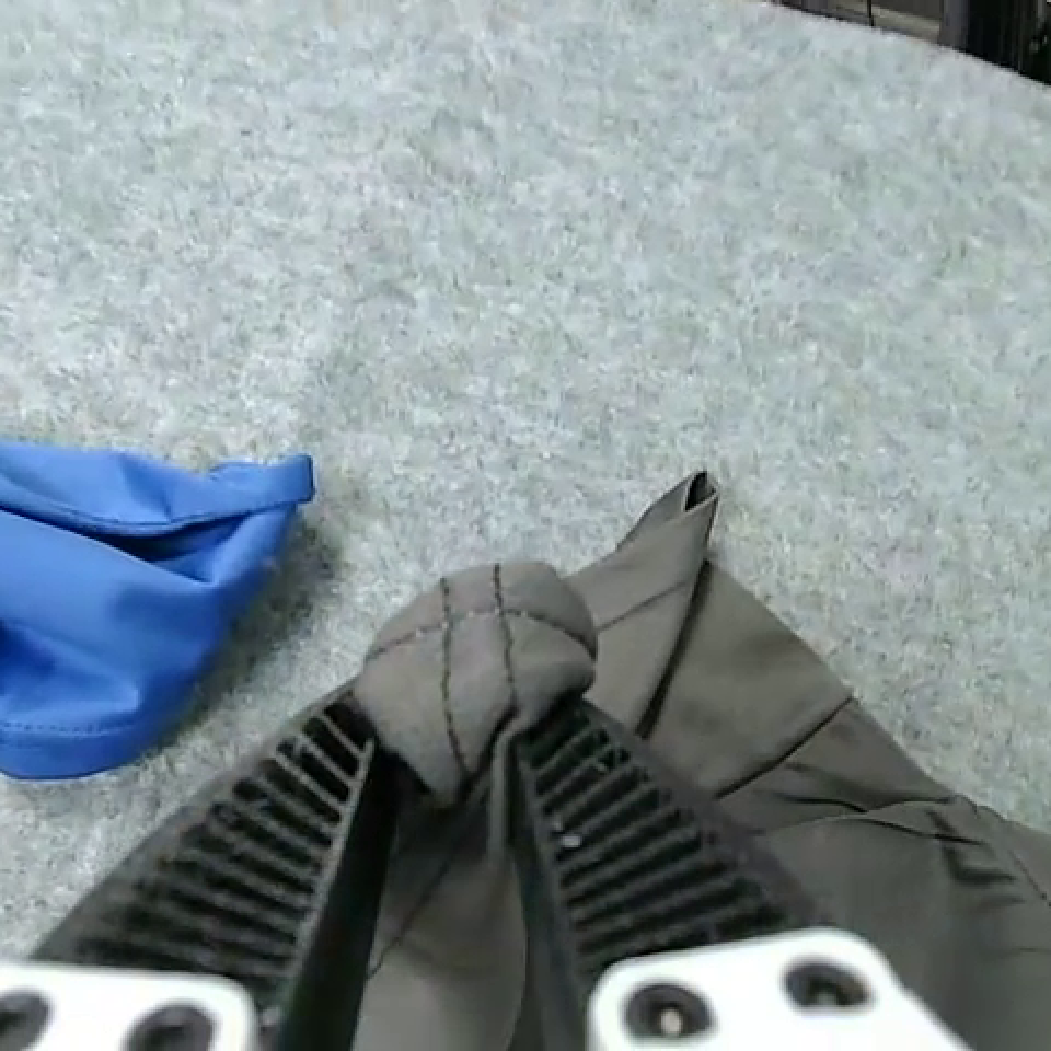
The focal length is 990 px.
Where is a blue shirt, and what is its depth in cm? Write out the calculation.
Location: (40, 592)
Edge pixels: (21, 778), (66, 449)
Span in pixels = √((66 − 21)² + (778 − 449)²) = 332 px
Actual span ≈ 8.6 cm
Depth = focal length × actual span / span in pixels = 990 × 8.6 / 332 = 25.6 cm
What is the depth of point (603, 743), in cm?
11.0
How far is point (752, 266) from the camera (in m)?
0.345
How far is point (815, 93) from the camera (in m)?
0.375
